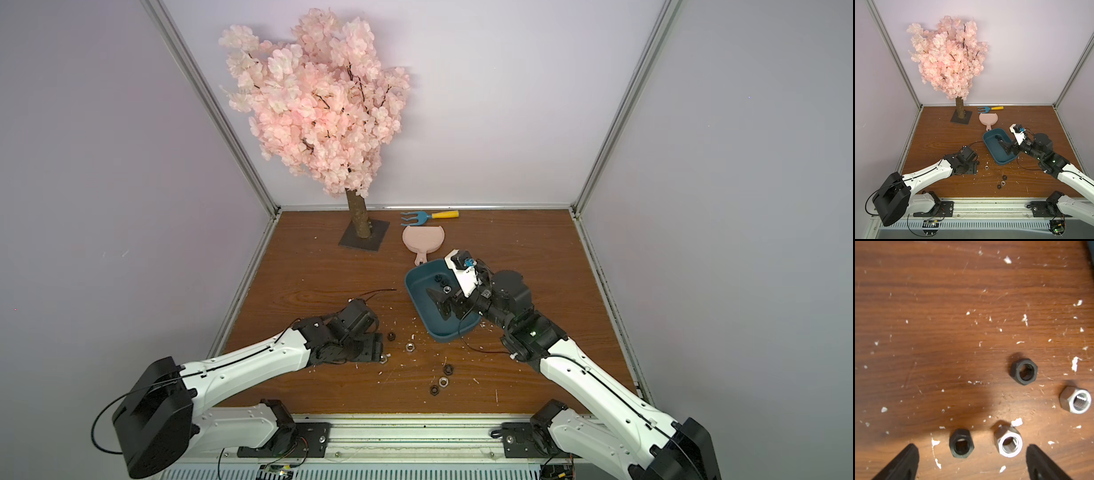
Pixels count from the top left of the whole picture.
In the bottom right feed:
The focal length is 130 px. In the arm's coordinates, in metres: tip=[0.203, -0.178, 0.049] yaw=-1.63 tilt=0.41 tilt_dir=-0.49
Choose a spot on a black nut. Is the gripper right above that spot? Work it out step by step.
Black nut: at (961, 445)
Going straight down, the gripper lands at: (964, 424)
Gap right in the image ≈ -0.003 m
Gap up in the image ≈ -0.015 m
Image right, in the arm's axes = (cos(yaw), sin(yaw)) = (cos(-1.63), sin(-1.63)) = (-0.059, -0.998)
Image up, in the arm's axes = (-sin(yaw), cos(yaw)) = (0.998, -0.059)
Move = gap right × image right + gap up × image up = -0.003 × (-0.059, -0.998) + (-0.015) × (0.998, -0.059) = (-0.015, 0.004) m
Target = tip + move = (0.203, -0.178) + (-0.015, 0.004) = (0.188, -0.174) m
Distance to move = √((-0.015)² + 0.004²) = 0.016 m
Lined up (within 0.02 m)? 0.016 < 0.02, so yes
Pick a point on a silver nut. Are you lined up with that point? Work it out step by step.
Silver nut: at (1007, 444)
Going straight down, the gripper lands at: (964, 424)
Gap right in the image ≈ 0.042 m
Gap up in the image ≈ -0.020 m
Image right, in the arm's axes = (cos(yaw), sin(yaw)) = (cos(-1.63), sin(-1.63)) = (-0.059, -0.998)
Image up, in the arm's axes = (-sin(yaw), cos(yaw)) = (0.998, -0.059)
Move = gap right × image right + gap up × image up = 0.042 × (-0.059, -0.998) + (-0.020) × (0.998, -0.059) = (-0.022, -0.041) m
Target = tip + move = (0.203, -0.178) + (-0.022, -0.041) = (0.181, -0.219) m
Distance to move = √((-0.022)² + (-0.041)²) = 0.047 m
Lined up (within 0.02 m)? 0.047 ≥ 0.02, so no
